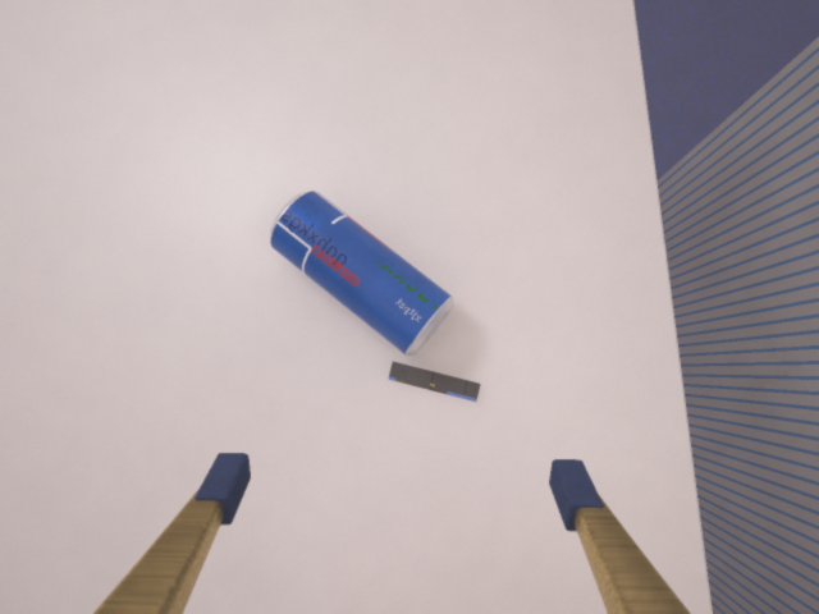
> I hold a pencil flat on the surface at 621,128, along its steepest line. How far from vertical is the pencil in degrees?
90
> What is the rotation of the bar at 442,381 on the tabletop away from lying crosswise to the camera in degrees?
14
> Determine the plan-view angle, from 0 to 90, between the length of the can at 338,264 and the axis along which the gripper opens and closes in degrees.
38
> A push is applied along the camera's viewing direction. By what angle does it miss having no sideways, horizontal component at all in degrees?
8
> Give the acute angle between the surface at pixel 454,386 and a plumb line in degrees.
90
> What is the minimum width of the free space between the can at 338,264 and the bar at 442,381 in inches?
0.5
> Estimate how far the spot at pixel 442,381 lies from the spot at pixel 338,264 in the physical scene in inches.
4.6
